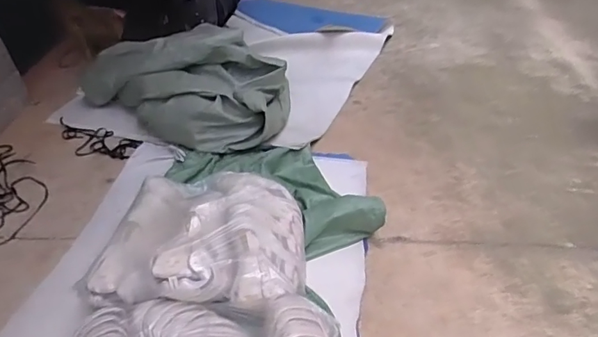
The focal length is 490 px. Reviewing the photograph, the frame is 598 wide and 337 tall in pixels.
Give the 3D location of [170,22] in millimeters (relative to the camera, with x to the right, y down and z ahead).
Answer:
(-592, -672, 2250)

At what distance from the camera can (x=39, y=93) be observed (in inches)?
79.98

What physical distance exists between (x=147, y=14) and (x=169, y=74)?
2.507 feet

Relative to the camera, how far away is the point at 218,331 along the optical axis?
2.980 ft

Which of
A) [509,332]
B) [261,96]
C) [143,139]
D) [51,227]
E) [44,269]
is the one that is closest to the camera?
[509,332]

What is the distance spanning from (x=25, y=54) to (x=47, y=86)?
0.246 meters

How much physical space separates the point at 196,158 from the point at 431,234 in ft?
2.408

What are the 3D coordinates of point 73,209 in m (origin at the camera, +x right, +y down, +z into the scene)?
(-0.659, 0.119, 1.425)

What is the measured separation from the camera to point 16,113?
1.873m

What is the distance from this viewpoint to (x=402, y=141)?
1569 millimetres

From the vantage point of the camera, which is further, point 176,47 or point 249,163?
point 176,47

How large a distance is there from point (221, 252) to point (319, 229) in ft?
0.882

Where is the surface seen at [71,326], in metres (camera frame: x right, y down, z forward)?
(-0.493, 0.342, 1.057)

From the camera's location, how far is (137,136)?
67.03 inches

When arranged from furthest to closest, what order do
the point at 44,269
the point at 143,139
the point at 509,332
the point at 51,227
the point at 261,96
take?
the point at 143,139, the point at 261,96, the point at 51,227, the point at 44,269, the point at 509,332

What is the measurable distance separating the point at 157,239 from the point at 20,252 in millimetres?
487

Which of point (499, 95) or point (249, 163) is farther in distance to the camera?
point (499, 95)

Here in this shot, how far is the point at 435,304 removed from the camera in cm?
109.2

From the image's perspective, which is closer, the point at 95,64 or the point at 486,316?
the point at 486,316

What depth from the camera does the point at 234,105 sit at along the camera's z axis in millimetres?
1571

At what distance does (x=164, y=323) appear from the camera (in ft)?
3.013

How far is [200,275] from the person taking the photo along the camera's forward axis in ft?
3.111

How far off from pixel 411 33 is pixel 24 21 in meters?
1.757
